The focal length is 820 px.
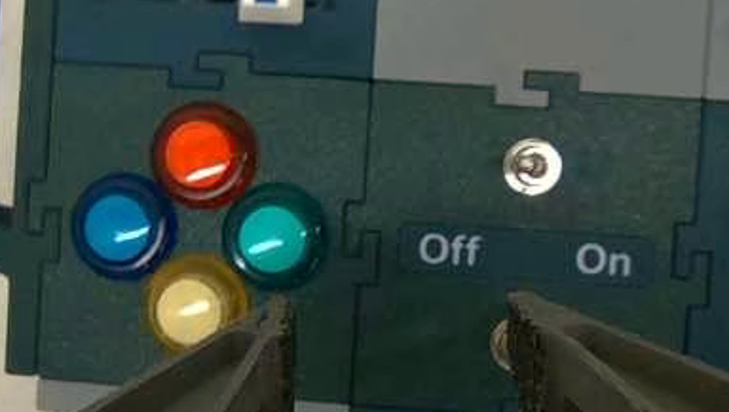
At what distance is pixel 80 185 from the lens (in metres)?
0.25

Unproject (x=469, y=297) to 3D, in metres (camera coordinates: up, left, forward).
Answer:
(-0.027, -0.031, 0.243)

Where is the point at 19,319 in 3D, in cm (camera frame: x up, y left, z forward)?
(-3.5, 10.7, 25.3)

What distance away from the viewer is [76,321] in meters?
0.25

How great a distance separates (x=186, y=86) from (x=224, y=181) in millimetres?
32

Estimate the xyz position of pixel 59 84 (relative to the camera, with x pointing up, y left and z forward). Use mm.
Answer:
(37, 93, 247)

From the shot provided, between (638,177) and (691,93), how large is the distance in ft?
0.09

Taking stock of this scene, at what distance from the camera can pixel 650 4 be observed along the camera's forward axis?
0.771ft

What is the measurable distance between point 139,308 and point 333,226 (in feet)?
0.21

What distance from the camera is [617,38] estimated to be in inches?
9.29

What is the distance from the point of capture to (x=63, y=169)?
24.9 centimetres

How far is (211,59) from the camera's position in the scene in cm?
24.3

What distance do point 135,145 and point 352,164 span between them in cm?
6.6

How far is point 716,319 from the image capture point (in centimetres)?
23.8

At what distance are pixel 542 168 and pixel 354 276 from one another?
2.49 inches

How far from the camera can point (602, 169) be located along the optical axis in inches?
9.39

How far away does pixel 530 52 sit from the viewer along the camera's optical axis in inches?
9.35

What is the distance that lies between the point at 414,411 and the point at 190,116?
109mm
